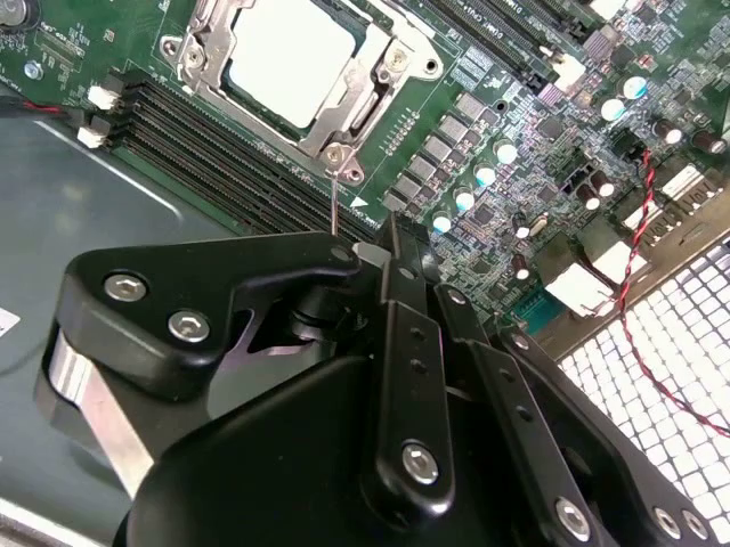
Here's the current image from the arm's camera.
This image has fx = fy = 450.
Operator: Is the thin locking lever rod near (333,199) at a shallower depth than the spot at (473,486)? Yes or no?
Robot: No.
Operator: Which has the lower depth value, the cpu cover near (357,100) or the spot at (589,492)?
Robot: The spot at (589,492), I think.
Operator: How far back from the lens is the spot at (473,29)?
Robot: The camera is 166 mm from the spot at (473,29).
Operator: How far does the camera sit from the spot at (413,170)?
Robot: 192 mm, roughly.
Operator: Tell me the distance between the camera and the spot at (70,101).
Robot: I'd say 208 mm.
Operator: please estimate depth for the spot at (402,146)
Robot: Its depth is about 195 mm.
